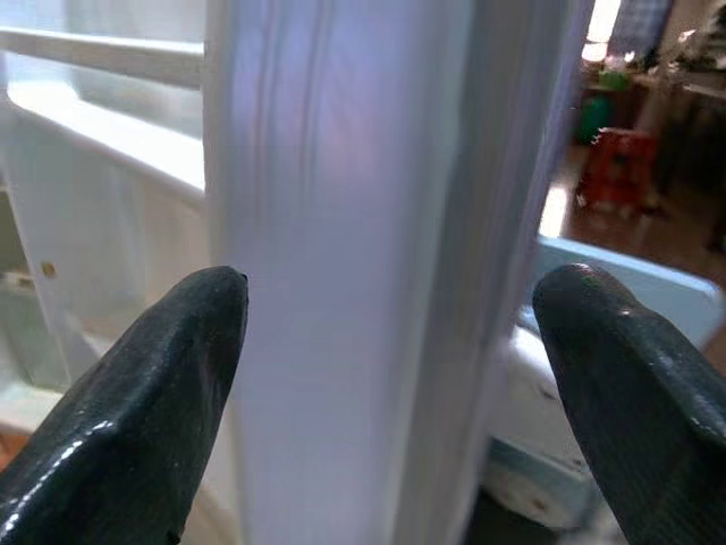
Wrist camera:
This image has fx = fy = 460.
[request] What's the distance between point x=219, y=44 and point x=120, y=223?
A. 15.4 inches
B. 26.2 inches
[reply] A
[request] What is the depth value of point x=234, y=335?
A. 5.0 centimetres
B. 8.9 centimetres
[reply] B
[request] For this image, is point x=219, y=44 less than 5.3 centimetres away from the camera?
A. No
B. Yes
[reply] A
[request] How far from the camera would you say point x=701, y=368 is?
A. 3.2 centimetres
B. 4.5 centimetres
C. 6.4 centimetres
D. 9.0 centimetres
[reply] C
